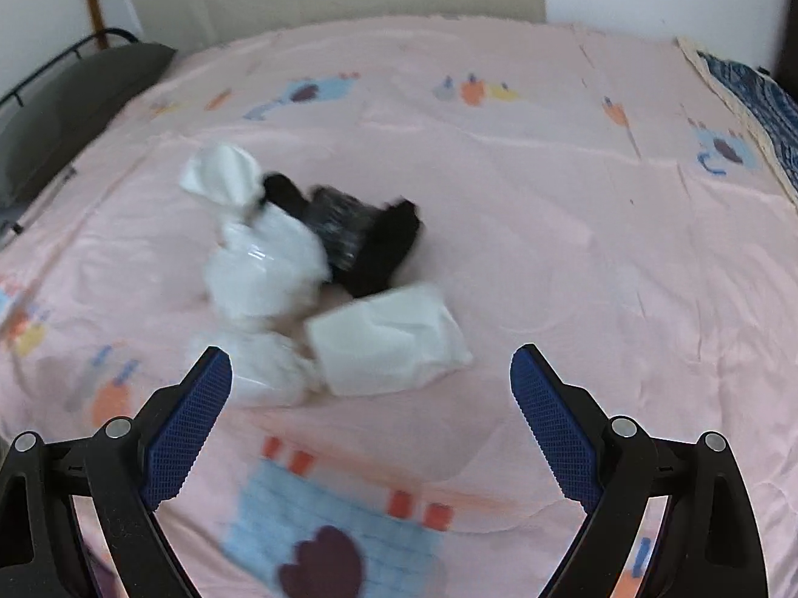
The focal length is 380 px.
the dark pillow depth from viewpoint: 53.3 centimetres
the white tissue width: 7.6 centimetres
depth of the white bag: 21.2 centimetres
